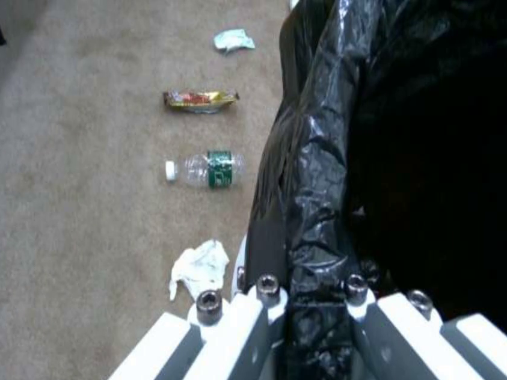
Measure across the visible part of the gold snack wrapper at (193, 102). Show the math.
Real size ≈ 18.2 cm
Edges: (163, 102), (233, 102)
Size in the image = 233 - 163 = 70 px
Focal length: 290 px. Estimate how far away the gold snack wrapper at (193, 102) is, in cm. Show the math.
Depth = focal length · real size / size in the image = 290 · 18.2 / 70 = 75.4 cm
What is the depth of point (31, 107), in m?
0.65
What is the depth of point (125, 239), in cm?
57.3
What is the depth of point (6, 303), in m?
0.47
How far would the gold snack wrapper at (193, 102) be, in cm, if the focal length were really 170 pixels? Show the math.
Depth = focal length · real size / size in the image = 170 · 18.2 / 70 = 44.2 cm
